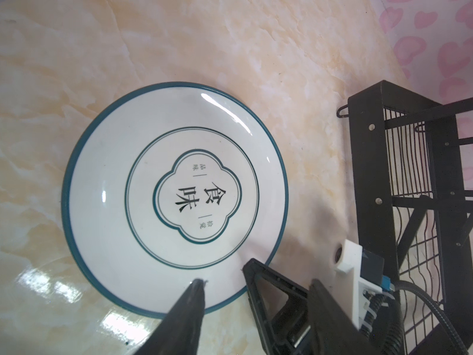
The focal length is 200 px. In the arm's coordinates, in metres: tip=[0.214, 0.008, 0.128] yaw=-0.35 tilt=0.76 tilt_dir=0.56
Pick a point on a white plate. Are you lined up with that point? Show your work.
White plate: at (174, 194)
Where the gripper would land if lowered vertically: (193, 245)
Error right in the image ≈ -0.019 m
Error up in the image ≈ 0.046 m
Image right, in the arm's axes = (cos(yaw), sin(yaw)) = (cos(-0.35), sin(-0.35)) = (0.939, -0.343)
Image up, in the arm's axes = (-sin(yaw), cos(yaw)) = (0.343, 0.939)
Move = error right * image right + error up * image up = -0.019 * (0.939, -0.343) + 0.046 * (0.343, 0.939) = (-0.002, 0.050) m
Goal = tip + move = (0.214, 0.008) + (-0.002, 0.050) = (0.212, 0.058) m
Length of the move = sqrt((-0.002)^2 + 0.050^2) = 0.050 m
Lined up (within 0.02 m)? 0.050 >= 0.02, so no
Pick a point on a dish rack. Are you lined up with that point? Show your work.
Dish rack: at (414, 224)
Where the gripper would land if lowered vertically: (193, 245)
Error right in the image ≈ 0.238 m
Error up in the image ≈ 0.011 m
Image right, in the arm's axes = (cos(yaw), sin(yaw)) = (cos(-0.35), sin(-0.35)) = (0.939, -0.343)
Image up, in the arm's axes = (-sin(yaw), cos(yaw)) = (0.343, 0.939)
Move = error right * image right + error up * image up = 0.238 * (0.939, -0.343) + 0.011 * (0.343, 0.939) = (0.227, -0.071) m
Goal = tip + move = (0.214, 0.008) + (0.227, -0.071) = (0.441, -0.063) m
Length of the move = sqrt(0.227^2 + (-0.071)^2) = 0.238 m
Lined up (within 0.02 m)? 0.238 >= 0.02, so no
